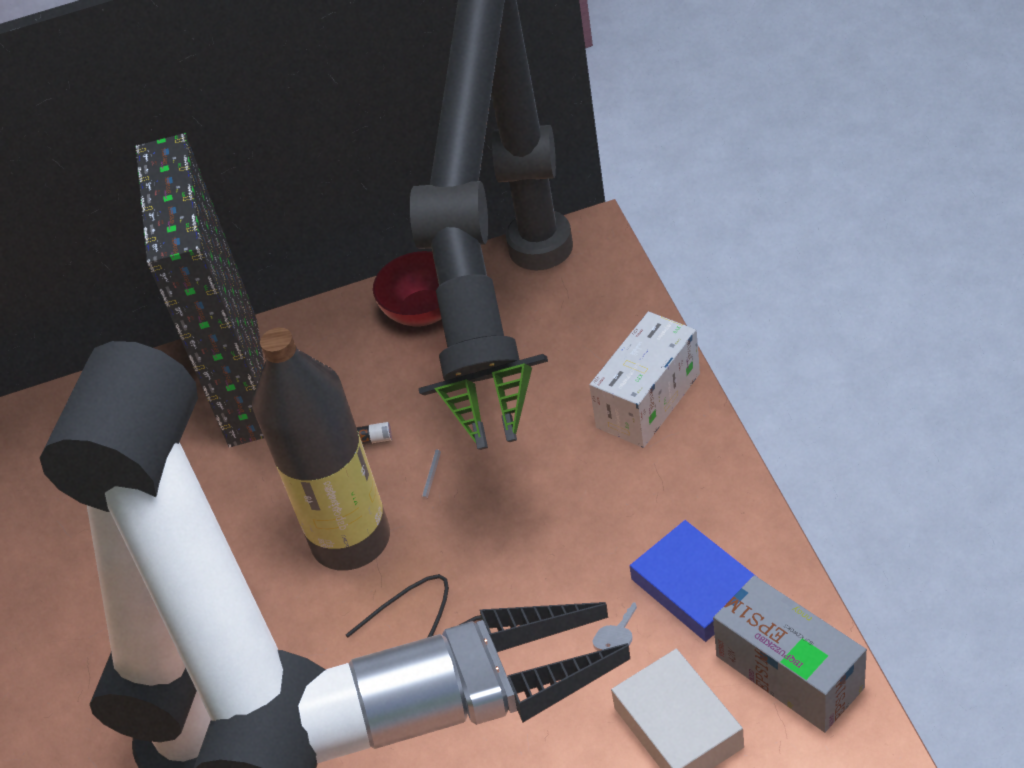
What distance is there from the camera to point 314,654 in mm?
1556

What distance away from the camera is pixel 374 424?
172.5 centimetres

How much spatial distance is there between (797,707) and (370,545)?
46.9 centimetres

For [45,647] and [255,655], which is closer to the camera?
[255,655]

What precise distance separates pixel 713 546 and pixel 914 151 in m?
1.57

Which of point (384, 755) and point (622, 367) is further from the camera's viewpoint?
point (622, 367)

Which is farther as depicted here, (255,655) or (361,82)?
(361,82)

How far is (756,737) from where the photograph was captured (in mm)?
1426

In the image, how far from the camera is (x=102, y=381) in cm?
108.5

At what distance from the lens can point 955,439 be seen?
2.43 m

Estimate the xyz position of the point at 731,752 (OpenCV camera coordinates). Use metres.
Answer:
(0.202, 0.338, 1.412)

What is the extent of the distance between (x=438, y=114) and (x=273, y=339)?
56.1 centimetres

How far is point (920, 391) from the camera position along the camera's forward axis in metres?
2.50

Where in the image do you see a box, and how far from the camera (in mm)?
(677, 715), 1411 mm

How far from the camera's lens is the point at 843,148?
2919mm

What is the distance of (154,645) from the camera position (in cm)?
130.0

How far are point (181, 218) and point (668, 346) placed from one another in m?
0.53

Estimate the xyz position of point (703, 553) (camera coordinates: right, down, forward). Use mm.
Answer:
(191, 169, 1538)
